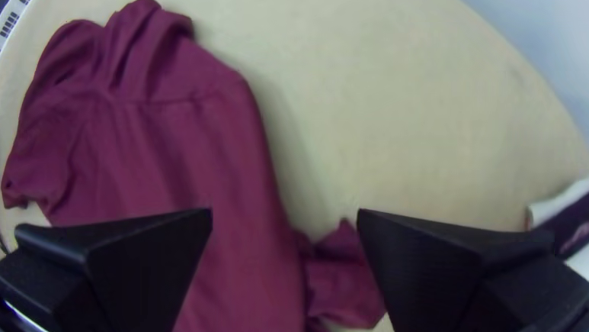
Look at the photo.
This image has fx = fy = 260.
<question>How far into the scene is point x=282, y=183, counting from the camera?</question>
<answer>approx. 8.7 in</answer>
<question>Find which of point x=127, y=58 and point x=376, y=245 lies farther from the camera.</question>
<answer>point x=127, y=58</answer>
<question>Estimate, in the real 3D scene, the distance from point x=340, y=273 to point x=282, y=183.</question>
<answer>approx. 3.5 in</answer>
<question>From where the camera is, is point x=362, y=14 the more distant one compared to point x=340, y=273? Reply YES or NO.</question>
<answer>YES</answer>
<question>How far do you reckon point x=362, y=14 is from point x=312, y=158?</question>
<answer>approx. 6.1 in</answer>
